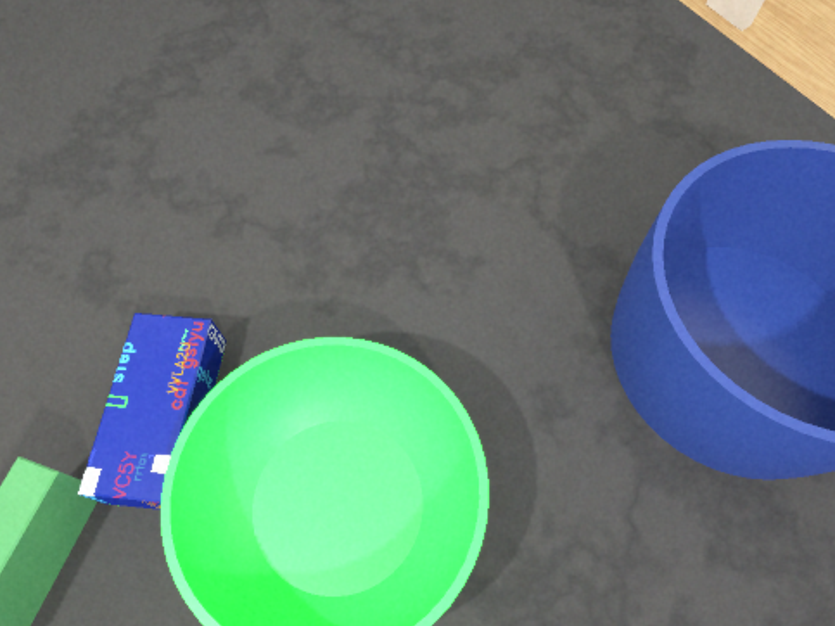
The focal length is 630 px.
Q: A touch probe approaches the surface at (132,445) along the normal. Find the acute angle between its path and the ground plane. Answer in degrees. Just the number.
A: 90
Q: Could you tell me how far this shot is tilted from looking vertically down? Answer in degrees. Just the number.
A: 26
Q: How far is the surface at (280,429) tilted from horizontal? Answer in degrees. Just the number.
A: 41
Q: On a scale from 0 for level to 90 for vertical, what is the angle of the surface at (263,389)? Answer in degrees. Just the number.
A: 68
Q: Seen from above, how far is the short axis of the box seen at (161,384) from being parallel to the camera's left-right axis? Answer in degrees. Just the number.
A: 6
